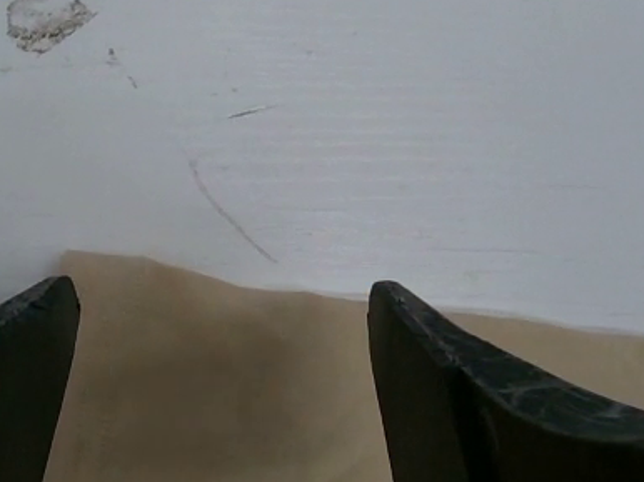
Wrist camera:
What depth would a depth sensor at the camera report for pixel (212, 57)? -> Pixel (212, 57) sits 8.1 inches from the camera.
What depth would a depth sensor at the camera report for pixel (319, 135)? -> Pixel (319, 135) sits 8.3 inches from the camera.
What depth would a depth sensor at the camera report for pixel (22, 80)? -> Pixel (22, 80) sits 7.4 inches from the camera.
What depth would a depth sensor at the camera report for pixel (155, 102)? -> Pixel (155, 102) sits 7.8 inches from the camera.
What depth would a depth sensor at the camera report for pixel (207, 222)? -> Pixel (207, 222) sits 7.7 inches from the camera.
